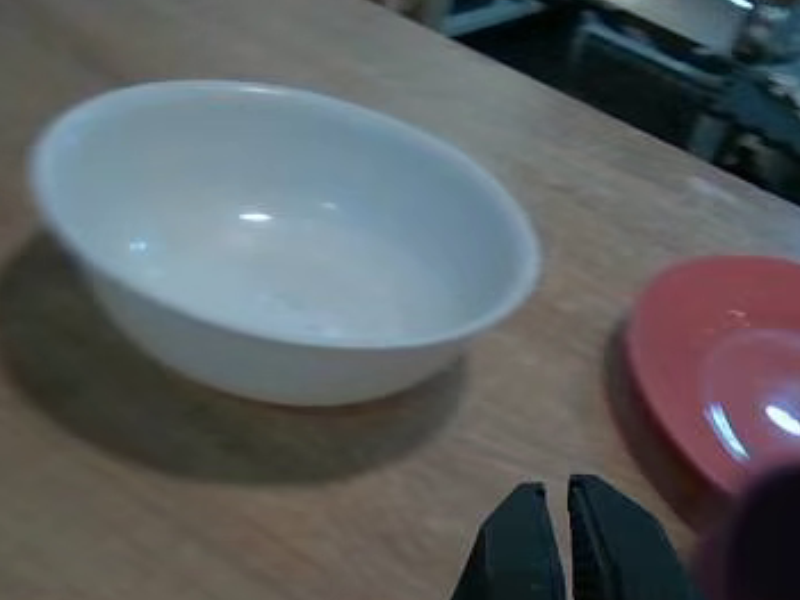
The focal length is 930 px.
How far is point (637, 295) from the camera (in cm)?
39.7
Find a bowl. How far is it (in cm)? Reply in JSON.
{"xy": [292, 247], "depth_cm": 33.6}
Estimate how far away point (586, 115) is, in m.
0.551
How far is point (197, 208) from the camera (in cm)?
32.4
